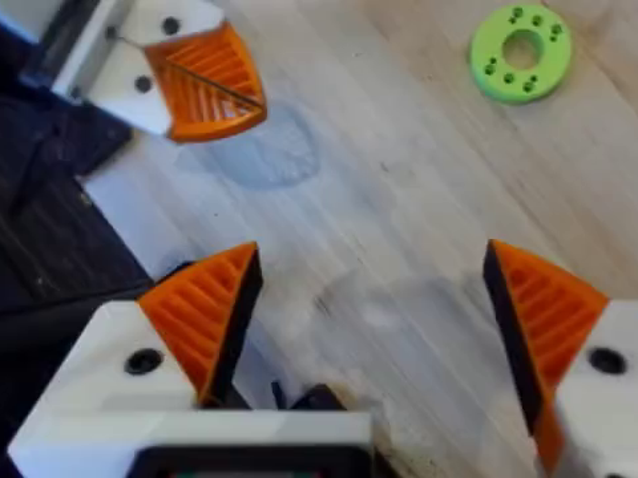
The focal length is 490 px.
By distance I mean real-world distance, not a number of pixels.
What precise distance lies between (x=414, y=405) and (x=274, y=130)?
0.29 meters

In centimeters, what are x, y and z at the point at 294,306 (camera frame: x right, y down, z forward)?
(-2.3, 6.4, 46.7)

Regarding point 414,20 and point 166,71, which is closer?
point 166,71

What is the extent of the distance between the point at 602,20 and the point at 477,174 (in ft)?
0.61

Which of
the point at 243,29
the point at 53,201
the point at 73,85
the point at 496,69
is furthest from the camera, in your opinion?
the point at 53,201

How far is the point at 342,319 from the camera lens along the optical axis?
46.1 cm

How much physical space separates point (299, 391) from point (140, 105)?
11.53 inches

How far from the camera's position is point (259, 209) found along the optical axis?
473mm

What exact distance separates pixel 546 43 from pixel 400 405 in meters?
0.36

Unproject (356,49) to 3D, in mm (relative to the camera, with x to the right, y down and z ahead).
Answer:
(37, -182, 462)

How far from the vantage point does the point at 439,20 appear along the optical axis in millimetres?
451

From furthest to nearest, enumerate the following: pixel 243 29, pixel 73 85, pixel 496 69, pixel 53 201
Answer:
1. pixel 53 201
2. pixel 243 29
3. pixel 496 69
4. pixel 73 85

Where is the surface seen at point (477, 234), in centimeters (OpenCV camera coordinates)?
(14.8, -0.4, 44.3)

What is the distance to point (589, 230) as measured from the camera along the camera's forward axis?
0.43 meters

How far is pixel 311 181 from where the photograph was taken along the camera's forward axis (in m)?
0.47

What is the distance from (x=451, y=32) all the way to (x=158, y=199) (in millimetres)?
324

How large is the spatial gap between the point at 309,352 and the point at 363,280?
86 mm

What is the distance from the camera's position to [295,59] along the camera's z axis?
18.52 inches

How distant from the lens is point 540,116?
43.6cm

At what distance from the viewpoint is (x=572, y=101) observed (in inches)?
17.00

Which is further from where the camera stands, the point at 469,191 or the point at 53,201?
the point at 53,201

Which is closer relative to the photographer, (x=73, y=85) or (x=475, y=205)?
(x=73, y=85)

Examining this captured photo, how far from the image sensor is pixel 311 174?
46.7 centimetres
